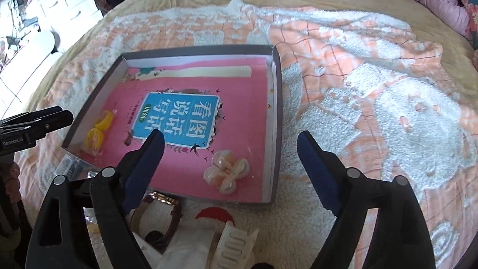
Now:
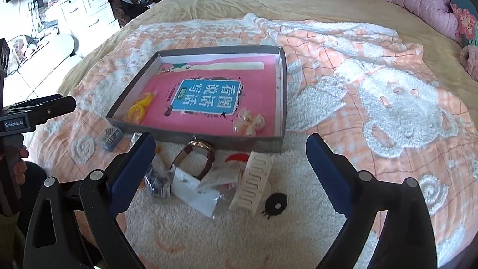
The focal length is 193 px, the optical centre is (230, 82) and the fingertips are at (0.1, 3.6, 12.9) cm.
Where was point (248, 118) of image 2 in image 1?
[226, 166]
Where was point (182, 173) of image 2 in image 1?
[139, 241]
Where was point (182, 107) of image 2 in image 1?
[144, 134]
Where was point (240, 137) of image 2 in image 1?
[214, 195]
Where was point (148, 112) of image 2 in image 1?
[106, 138]
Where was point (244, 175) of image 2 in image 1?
[214, 258]
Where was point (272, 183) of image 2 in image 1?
[256, 251]
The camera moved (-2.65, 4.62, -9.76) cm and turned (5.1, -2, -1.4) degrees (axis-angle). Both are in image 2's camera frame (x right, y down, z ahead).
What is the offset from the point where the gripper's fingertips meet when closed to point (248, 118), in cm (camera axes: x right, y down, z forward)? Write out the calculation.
In image 1: (226, 166)
Lens distortion: small
With the camera's turn undone = (226, 166) rotated by (-5.1, 2, 1.4) degrees = (230, 187)
Parallax in y = 187 − 118 = 69 px
Pixels from centre = 187 − 82 = 105 px
Depth = (focal length × move down − pixels from centre × move ahead) / parallax = (193 × 4.62 − 105 × (-9.76)) / 69 = (891.66 − (-1024.8)) / 69 = 1916.46 / 69 = 27.8 cm
Right of the camera = (x − centre x) × depth / focal length = (248 − 230) × 27.8 / 193 = 2.6 cm
Down from the camera = (y − centre y) × depth / focal length = (118 − 82) × 27.8 / 193 = 5.2 cm
Offset = (right, down, depth) − fingertips = (2.6, 5.2, 27.8) − (0.1, 3.6, 12.9) = (2.5, 1.6, 14.9) cm
Between the fingers? no
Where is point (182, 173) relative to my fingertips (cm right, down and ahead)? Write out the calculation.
In image 1: (139, 241)
Lens distortion: too large to triangulate
Estimated depth ≈ 20.4 cm
Right of the camera ≈ -5.7 cm
Down from the camera ≈ 10.7 cm
Offset = (right, down, depth) − fingertips = (-5.7, 10.7, 20.4) − (0.1, 3.6, 12.9) = (-5.8, 7.1, 7.5) cm
Between the fingers? no
